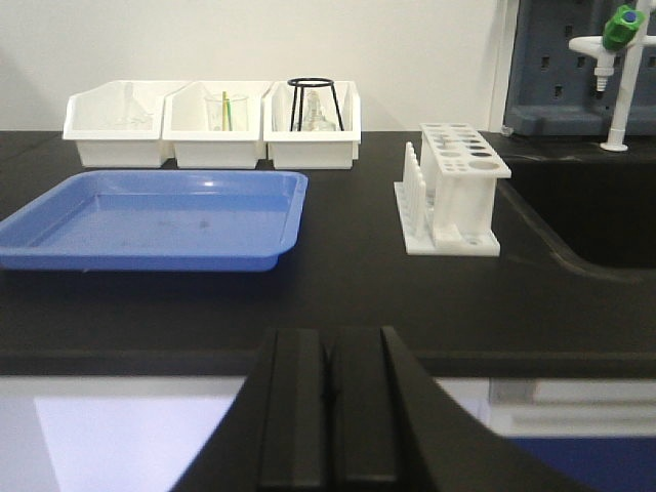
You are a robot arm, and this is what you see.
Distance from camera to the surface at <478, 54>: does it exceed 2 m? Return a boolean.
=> False
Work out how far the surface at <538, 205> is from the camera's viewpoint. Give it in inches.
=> 36.0
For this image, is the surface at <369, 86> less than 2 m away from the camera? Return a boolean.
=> True
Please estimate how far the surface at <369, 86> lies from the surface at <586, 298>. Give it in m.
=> 0.698
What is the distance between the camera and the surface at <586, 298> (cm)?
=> 48.0
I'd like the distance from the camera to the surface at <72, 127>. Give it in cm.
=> 82.3
